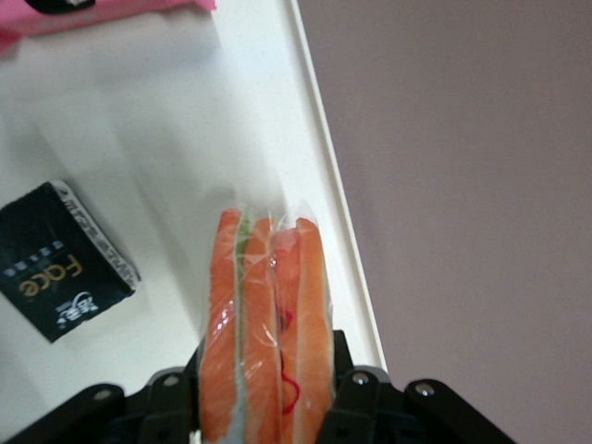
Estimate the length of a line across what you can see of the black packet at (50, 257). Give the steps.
Physical size: about 7.1 cm
Opposite edges: (6, 205), (97, 314)
Size in pixels = sqrt((97 - 6)^2 + (314 - 205)^2) = 142 px
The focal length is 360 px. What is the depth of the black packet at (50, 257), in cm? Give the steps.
Depth = focal length * physical size / size in pixels = 360 * 7.1 / 142 = 18.0 cm
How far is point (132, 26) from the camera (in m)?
0.192
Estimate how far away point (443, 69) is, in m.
0.232
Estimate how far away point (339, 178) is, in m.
0.230
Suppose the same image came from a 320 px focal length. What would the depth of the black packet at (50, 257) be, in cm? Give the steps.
Depth = focal length * physical size / size in pixels = 320 * 7.1 / 142 = 16.0 cm
